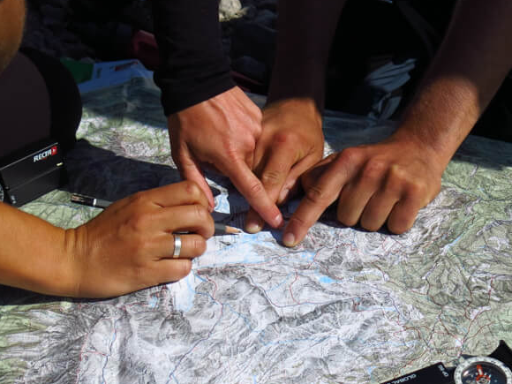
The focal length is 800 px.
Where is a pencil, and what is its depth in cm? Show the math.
Position in the image: (105, 204)
Edge pixels: (70, 197), (239, 232)
Size in the image = √((239 − 70)² + (232 − 197)²) = 173 px
Actual size ≈ 13.1 cm
Depth = focal length × actual size ÷ size in the image = 800 × 13.1 ÷ 173 = 60.6 cm
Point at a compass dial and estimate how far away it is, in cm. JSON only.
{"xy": [484, 380], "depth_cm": 49.3}
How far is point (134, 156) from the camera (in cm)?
68.6
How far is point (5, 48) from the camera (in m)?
0.610
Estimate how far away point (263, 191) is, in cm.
58.9
